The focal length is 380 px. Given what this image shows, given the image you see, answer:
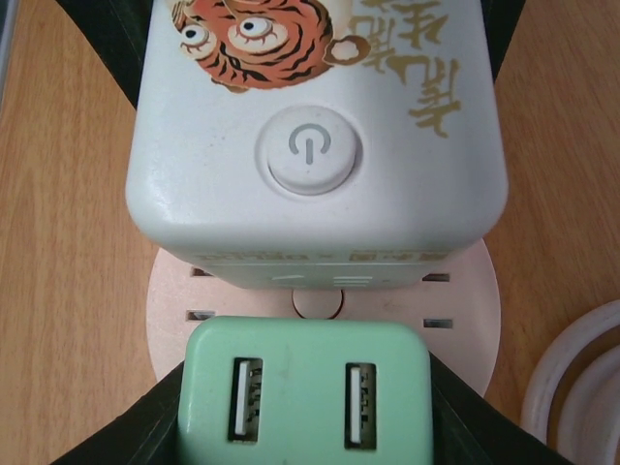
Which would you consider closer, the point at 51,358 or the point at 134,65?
the point at 134,65

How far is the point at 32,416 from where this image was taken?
136 mm

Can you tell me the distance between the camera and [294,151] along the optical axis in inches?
2.01

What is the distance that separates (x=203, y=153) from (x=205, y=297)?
77 mm

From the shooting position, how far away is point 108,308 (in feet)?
0.475

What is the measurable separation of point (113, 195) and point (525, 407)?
0.172m

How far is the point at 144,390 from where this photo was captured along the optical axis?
134 millimetres

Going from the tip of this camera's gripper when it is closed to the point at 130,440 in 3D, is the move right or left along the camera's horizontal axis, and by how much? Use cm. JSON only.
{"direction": "left", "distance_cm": 2.6}

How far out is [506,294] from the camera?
0.131 m

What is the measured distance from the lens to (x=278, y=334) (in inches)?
2.39

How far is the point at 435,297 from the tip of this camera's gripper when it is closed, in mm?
49

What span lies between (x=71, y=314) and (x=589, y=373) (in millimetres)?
184

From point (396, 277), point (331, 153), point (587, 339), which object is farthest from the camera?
point (587, 339)

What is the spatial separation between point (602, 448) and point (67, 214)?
20.9cm

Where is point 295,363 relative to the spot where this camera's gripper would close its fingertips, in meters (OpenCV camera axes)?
(-0.002, -0.013, -0.036)

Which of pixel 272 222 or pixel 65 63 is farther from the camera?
pixel 65 63

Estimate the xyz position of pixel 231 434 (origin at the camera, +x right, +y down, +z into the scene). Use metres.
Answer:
(-0.012, 0.032, 0.059)

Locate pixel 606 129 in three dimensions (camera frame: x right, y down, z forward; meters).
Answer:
(0.115, -0.039, 0.145)

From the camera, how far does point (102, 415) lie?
0.133 metres

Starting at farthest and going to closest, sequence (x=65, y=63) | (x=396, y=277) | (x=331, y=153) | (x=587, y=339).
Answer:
(x=65, y=63) → (x=587, y=339) → (x=396, y=277) → (x=331, y=153)

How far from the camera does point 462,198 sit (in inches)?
2.02

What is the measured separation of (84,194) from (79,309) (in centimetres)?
4.9

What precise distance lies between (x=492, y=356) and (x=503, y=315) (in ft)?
0.057

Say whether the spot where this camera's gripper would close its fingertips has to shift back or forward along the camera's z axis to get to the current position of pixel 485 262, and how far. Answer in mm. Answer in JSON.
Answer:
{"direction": "forward", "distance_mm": 32}

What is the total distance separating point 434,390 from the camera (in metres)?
0.067

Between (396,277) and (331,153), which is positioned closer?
(331,153)

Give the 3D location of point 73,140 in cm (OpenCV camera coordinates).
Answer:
(-10.6, -4.0, 17.1)
